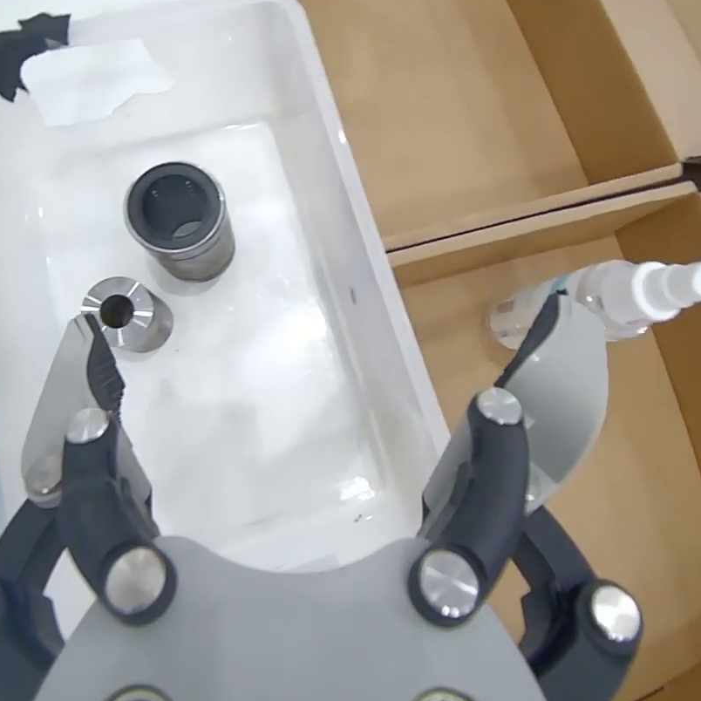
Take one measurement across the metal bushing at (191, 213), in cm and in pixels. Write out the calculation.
Real span ≈ 4.9 cm
Edge pixels: (151, 254), (219, 186)
Apparent span = √((219 − 151)² + (254 − 186)²) = 96 px
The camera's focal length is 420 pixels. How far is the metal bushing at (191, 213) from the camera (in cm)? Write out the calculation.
Depth = focal length × real span ÷ apparent span = 420 × 4.9 ÷ 96 = 21.4 cm
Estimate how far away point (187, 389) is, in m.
0.264
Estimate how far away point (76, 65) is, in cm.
21.3
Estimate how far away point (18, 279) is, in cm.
26.1
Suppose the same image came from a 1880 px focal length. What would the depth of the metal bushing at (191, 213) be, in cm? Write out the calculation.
Depth = focal length × real span ÷ apparent span = 1880 × 4.9 ÷ 96 = 96.0 cm
